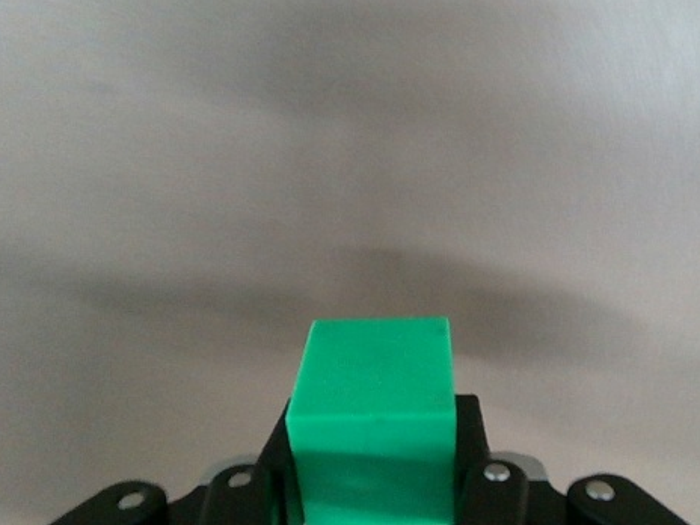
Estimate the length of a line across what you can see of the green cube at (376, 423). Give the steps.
Real size ≈ 3.6 cm
Endpoints: (285, 426), (456, 422)
Size in the image = sqrt((456 - 285)^2 + (426 - 422)^2) = 171 px
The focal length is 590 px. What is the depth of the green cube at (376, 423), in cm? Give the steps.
Distance from the camera = focal length * real size / size in the image = 590 * 3.6 / 171 = 12.4 cm
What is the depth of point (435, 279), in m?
0.20
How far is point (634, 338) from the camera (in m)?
0.19
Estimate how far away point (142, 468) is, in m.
0.24
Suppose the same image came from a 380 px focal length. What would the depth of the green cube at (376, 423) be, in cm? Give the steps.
Distance from the camera = focal length * real size / size in the image = 380 * 3.6 / 171 = 8.0 cm
